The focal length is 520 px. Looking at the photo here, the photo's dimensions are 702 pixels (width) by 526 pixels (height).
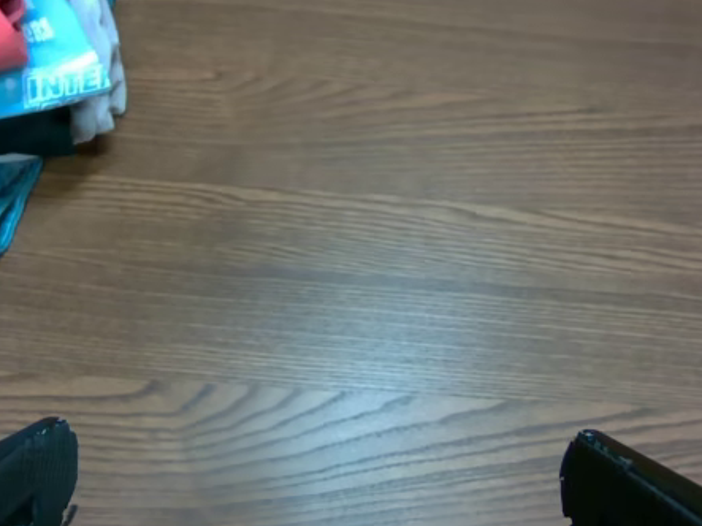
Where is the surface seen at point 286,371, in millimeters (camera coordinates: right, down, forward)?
(-47, 77, 365)

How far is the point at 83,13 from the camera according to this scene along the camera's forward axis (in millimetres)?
384

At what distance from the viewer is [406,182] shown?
0.444 meters

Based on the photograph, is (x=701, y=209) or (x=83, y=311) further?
(x=701, y=209)

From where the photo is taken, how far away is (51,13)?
31.2 cm

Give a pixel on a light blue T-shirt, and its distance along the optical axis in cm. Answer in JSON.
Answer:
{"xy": [7, 83], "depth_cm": 29.2}

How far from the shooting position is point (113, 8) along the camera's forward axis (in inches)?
18.86

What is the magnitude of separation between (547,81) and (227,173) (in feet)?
1.071

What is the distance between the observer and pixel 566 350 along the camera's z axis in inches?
15.81

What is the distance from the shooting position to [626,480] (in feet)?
0.257

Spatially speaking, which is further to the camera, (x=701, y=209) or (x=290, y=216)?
(x=701, y=209)

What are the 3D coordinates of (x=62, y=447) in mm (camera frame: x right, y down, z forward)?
(-51, 33, 88)

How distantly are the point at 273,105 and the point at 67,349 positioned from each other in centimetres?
26.3

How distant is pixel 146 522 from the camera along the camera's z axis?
31.4 cm

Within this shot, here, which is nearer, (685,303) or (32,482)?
(32,482)

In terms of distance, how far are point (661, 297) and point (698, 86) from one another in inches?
9.99

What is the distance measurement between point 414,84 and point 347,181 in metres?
0.129

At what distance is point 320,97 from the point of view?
1.538 feet
